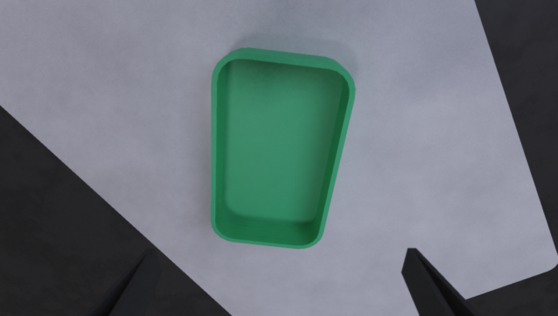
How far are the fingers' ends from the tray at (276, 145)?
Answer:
107mm
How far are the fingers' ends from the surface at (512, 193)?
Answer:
202mm
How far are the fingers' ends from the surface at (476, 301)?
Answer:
261mm
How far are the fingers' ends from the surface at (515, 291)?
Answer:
273mm
